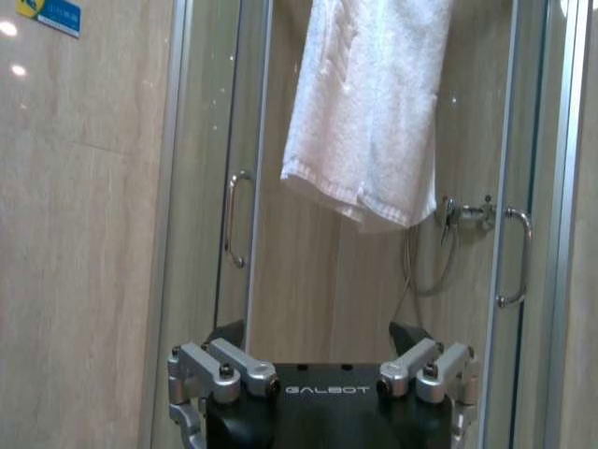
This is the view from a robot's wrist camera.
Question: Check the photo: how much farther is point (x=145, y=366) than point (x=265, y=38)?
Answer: approx. 26.5 centimeters

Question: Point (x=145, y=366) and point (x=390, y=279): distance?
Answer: approx. 88.4 centimeters

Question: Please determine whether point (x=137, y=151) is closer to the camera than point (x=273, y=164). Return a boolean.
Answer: true

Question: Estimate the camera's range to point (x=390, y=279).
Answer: approx. 120.0 centimeters

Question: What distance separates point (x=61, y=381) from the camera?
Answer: approx. 80.3 centimeters

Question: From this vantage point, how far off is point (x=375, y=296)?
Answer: approx. 125.2 centimeters

